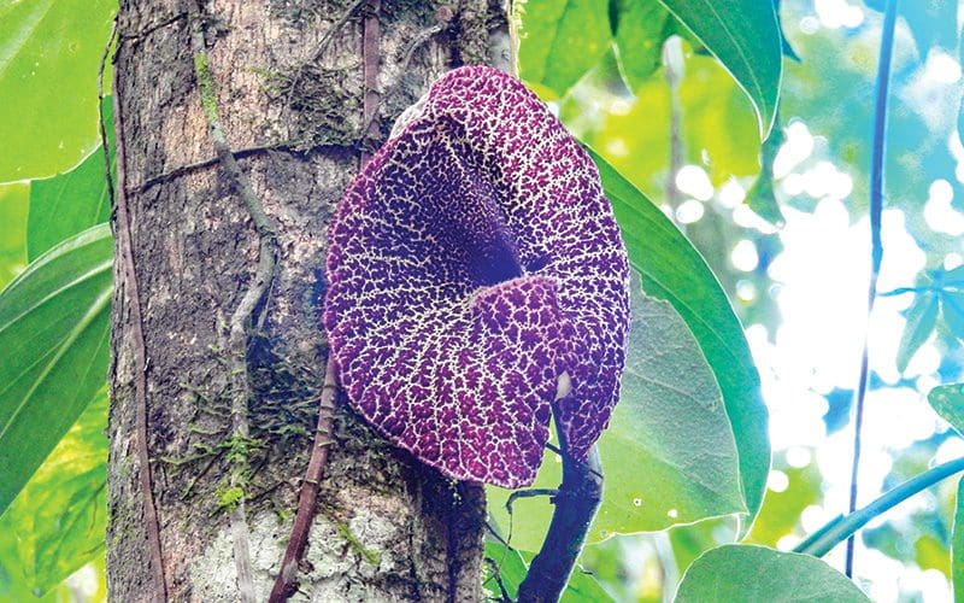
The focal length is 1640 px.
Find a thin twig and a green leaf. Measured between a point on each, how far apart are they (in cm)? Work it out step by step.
Thin twig: pixel (237, 154), depth ≈ 57.2 cm
Green leaf: pixel (701, 316), depth ≈ 75.1 cm
Gap across the image ≈ 19.4 cm
Depth gap = 75.1 - 57.2 = 17.9 cm
Total distance = sqrt(gap across the image^2 + depth gap^2) = sqrt(19.4^2 + 17.9^2) = 26.4 cm
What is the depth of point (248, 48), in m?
0.589
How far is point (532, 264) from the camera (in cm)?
56.5
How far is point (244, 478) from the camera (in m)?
0.525
